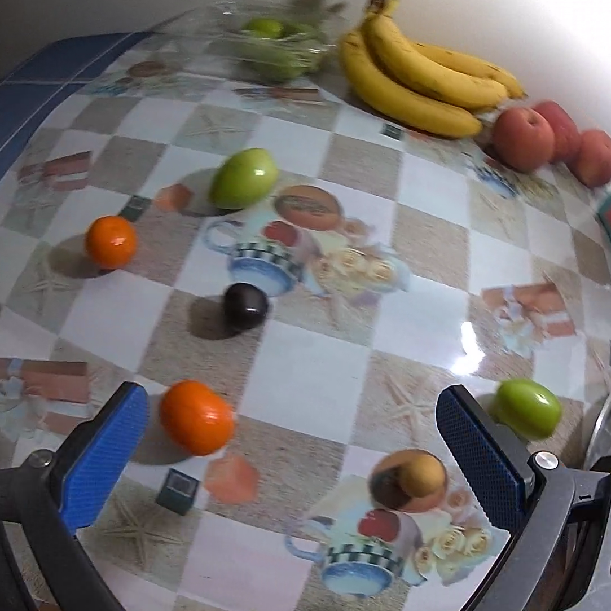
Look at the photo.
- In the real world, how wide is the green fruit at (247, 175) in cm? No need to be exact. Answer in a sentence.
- A gripper closing on the green fruit at (247, 175) needs an opening of about 5 cm.
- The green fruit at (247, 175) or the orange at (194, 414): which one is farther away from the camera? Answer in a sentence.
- Of the green fruit at (247, 175) and the orange at (194, 414), the one sitting further away is the green fruit.
